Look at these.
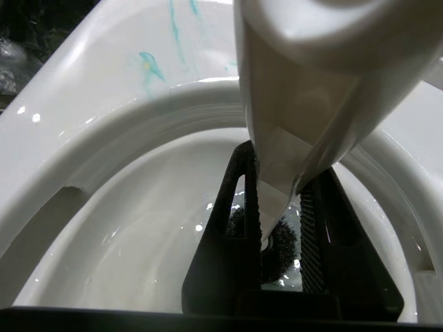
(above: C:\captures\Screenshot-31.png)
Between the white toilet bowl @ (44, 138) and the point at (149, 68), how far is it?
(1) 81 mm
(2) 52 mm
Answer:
1
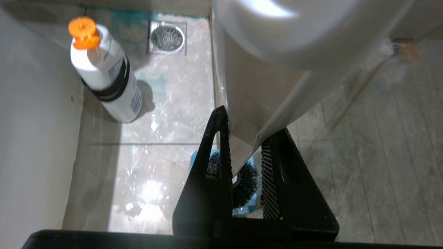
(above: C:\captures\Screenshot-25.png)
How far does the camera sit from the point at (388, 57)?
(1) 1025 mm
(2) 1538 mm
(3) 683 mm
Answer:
3
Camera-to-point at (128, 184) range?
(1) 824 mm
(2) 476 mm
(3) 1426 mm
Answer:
2
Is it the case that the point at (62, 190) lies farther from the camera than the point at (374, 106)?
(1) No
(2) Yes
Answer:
1
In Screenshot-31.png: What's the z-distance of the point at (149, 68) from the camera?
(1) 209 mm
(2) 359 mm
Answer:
1
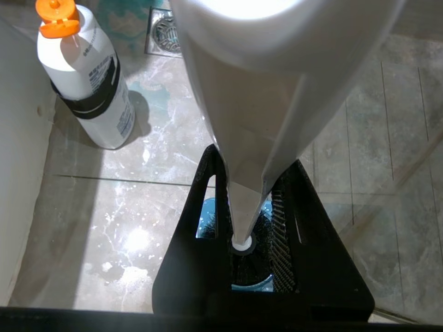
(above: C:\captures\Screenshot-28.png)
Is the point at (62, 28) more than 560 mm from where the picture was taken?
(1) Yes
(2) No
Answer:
2
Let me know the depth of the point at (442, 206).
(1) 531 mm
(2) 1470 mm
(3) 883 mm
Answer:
1
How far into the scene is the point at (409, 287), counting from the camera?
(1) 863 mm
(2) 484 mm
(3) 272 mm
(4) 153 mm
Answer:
2
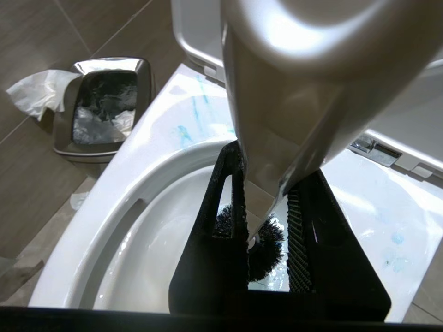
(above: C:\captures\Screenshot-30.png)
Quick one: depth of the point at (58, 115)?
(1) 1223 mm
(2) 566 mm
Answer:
2
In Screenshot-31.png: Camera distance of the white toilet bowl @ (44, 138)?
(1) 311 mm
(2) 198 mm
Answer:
2
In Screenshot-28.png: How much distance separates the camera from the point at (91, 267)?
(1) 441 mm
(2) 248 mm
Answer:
1
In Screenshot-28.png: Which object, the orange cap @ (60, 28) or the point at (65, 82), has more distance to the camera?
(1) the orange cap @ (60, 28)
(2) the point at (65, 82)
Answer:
2
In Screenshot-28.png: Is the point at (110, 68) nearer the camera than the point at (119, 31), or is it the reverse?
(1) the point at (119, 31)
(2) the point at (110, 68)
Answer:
2
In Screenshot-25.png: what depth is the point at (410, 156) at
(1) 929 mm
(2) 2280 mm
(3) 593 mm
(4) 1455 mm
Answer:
3
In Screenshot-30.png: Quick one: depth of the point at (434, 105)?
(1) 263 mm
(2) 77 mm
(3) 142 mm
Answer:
1
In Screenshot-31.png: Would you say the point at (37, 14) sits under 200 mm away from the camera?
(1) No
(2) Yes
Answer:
1
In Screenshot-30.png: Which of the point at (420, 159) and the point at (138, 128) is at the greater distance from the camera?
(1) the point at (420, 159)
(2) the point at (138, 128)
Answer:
2
